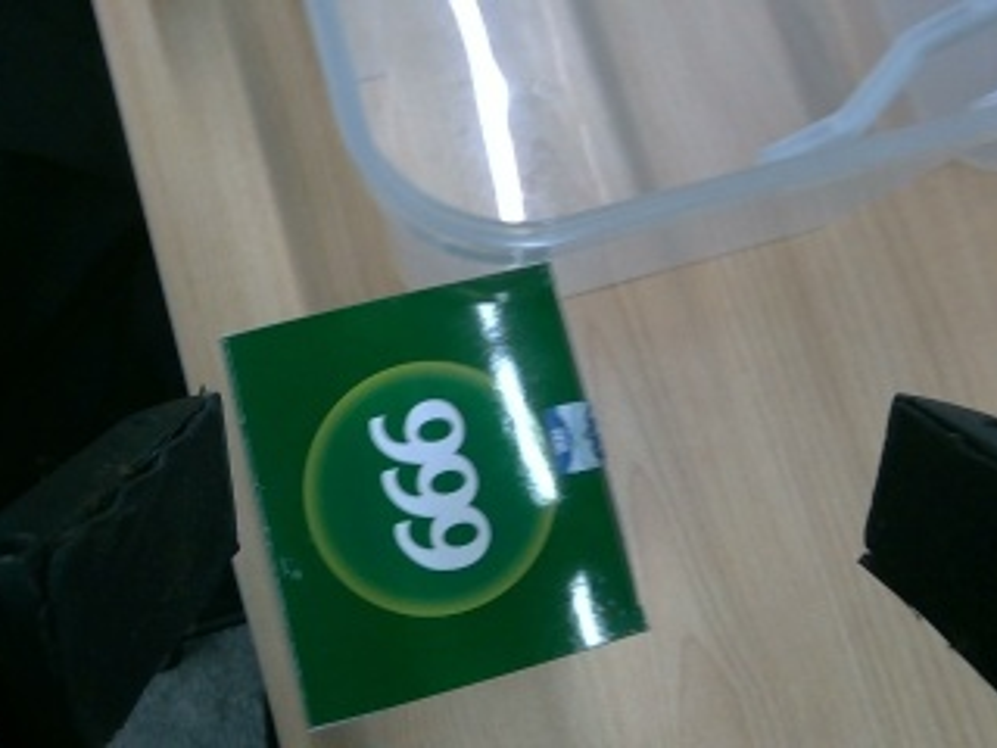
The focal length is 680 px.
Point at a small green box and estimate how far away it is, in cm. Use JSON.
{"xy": [422, 444], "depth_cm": 14.4}
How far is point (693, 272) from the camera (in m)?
0.234
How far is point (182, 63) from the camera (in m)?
0.225
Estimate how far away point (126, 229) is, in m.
0.271
